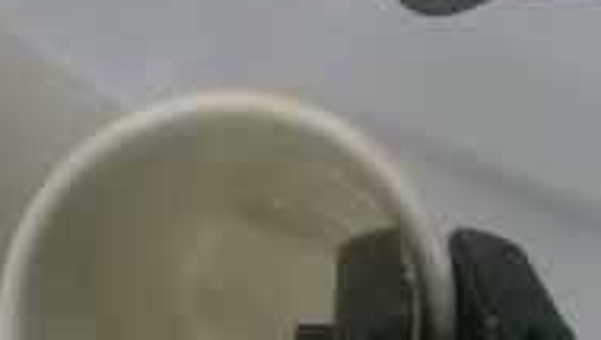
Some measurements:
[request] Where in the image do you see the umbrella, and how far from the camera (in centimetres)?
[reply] I can't tell, because I don't see any umbrella.
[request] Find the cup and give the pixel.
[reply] <201, 303>
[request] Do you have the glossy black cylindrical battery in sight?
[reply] Nope
